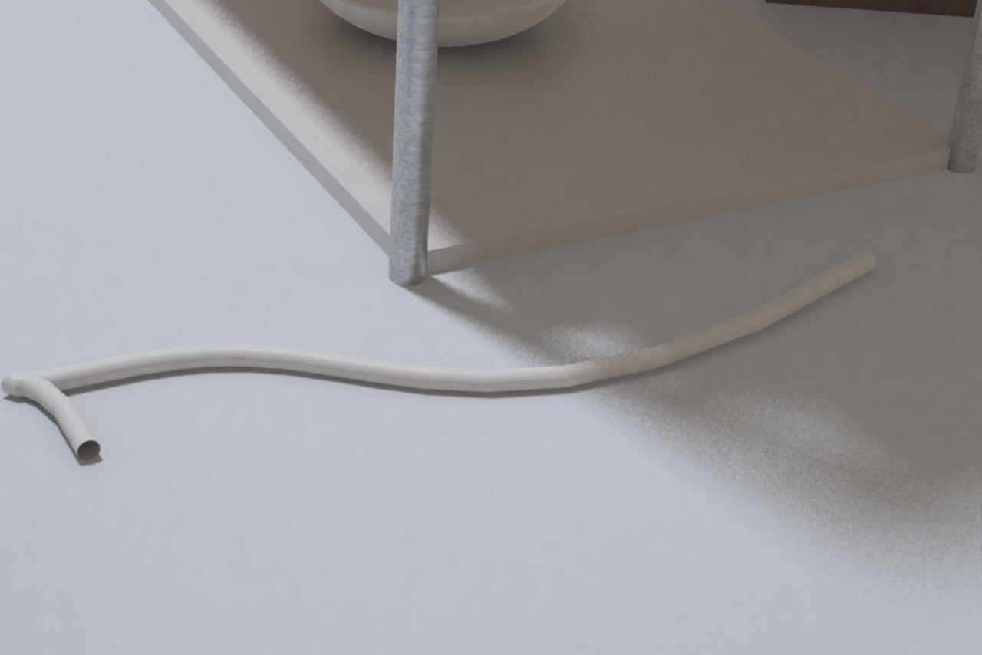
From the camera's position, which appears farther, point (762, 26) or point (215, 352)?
point (762, 26)

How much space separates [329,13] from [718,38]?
0.159 m

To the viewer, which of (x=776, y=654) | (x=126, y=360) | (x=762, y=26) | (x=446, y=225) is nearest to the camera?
(x=776, y=654)

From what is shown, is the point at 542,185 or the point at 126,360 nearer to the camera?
the point at 126,360

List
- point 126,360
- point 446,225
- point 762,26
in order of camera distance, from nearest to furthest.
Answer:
point 126,360 → point 446,225 → point 762,26

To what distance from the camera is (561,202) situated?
1.942ft

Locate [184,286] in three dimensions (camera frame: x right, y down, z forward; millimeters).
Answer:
(-94, -13, 545)

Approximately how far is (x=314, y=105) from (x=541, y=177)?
0.095m

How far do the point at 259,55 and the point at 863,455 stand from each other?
30.7 centimetres

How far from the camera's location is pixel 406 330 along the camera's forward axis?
0.530 meters

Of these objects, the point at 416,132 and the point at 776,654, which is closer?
the point at 776,654

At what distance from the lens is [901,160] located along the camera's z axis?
638 mm

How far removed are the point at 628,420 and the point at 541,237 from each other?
100 mm

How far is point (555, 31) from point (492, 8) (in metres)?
0.029

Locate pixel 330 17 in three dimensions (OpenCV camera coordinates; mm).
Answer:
(-65, -126, 722)

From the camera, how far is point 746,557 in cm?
44.6

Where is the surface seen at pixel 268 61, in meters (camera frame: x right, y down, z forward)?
(-0.085, -0.101, 0.679)

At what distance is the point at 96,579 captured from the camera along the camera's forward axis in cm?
42.3

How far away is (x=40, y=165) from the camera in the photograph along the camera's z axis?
0.609m

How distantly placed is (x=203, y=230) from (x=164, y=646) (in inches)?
7.95

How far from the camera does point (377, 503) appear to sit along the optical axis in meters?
0.456

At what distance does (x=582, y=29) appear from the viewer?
0.728 metres

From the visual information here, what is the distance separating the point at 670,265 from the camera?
0.575m
